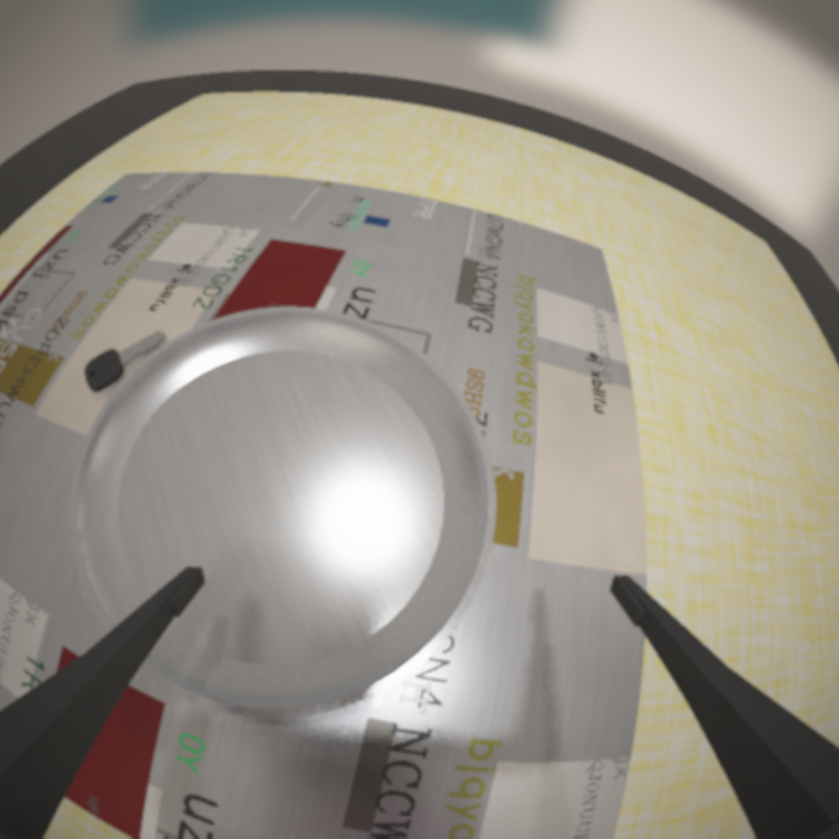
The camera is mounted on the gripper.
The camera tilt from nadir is 33 deg.
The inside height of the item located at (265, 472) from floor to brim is 1.1 centimeters.
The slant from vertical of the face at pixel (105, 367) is 90 deg.
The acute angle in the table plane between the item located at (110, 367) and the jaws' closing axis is 40 deg.
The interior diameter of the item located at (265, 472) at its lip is 15.0 centimeters.
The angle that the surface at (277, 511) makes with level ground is 0 deg.
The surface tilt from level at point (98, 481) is 37 deg.
